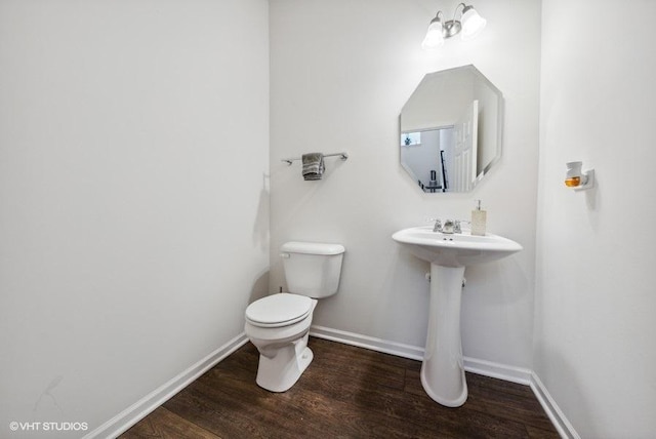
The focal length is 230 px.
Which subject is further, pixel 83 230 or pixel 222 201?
pixel 222 201

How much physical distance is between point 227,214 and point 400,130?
120 centimetres

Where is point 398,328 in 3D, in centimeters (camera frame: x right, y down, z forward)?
(45, 70, 149)

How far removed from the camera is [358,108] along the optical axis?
60.2 inches

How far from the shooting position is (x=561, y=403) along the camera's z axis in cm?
99

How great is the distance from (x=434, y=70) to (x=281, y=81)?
1063 mm

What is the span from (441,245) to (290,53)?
1.70 meters

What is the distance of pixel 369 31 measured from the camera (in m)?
1.48

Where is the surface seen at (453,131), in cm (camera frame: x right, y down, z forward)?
(73, -51, 135)

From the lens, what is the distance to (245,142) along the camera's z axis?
5.21ft

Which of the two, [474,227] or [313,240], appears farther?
[313,240]

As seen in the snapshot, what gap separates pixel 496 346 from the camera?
4.23 feet

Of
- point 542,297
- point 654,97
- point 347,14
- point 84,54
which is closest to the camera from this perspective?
point 654,97

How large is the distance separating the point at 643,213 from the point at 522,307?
0.79 metres

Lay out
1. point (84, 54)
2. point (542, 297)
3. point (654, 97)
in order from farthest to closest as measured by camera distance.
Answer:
point (542, 297) > point (84, 54) > point (654, 97)

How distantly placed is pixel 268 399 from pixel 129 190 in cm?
117

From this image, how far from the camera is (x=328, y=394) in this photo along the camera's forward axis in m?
1.17

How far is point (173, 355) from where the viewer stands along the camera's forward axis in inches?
46.6

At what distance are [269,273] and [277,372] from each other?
76 cm

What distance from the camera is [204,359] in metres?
1.34

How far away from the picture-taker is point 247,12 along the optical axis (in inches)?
62.1

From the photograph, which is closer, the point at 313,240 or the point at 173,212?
the point at 173,212

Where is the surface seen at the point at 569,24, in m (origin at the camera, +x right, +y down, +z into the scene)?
(1.00, -0.81, 0.96)
